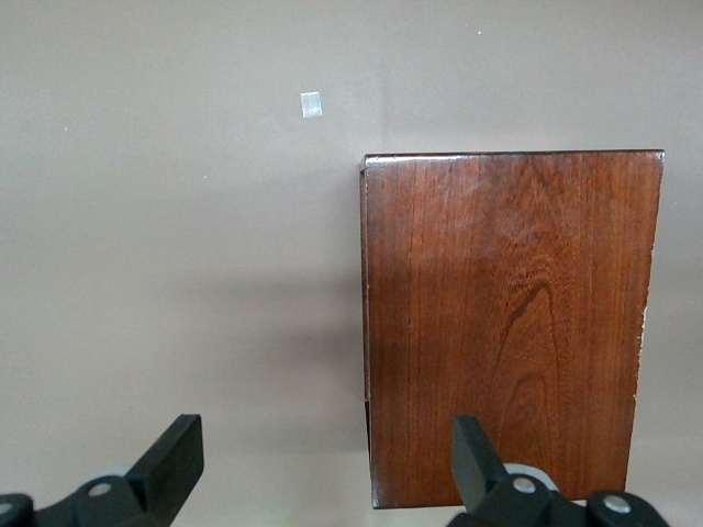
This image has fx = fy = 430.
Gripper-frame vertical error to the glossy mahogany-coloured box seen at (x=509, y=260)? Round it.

5cm up

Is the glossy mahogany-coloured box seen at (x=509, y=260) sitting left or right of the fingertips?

Right

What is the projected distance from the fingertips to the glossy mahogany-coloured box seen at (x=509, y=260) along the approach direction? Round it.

~22cm

